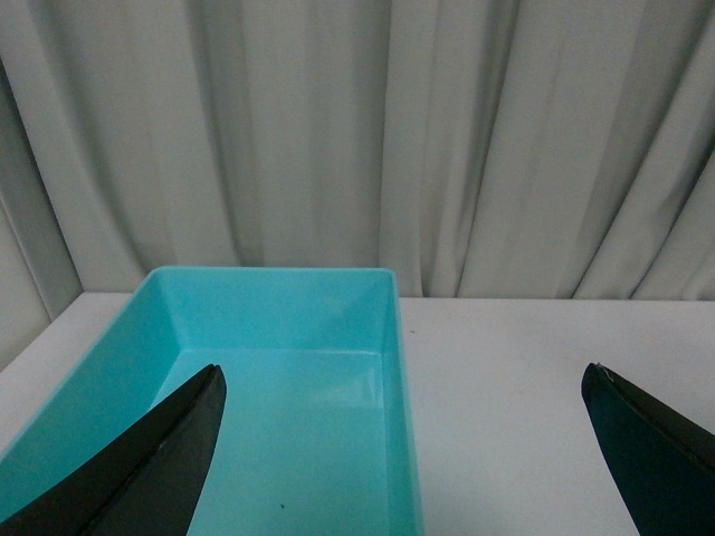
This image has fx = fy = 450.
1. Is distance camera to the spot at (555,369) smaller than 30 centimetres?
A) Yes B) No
B
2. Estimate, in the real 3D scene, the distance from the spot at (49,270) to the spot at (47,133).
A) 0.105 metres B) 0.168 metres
B
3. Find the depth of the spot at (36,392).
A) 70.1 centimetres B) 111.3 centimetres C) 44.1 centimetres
C
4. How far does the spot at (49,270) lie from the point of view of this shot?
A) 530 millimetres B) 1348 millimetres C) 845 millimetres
A
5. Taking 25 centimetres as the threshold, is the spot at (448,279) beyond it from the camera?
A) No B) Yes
B
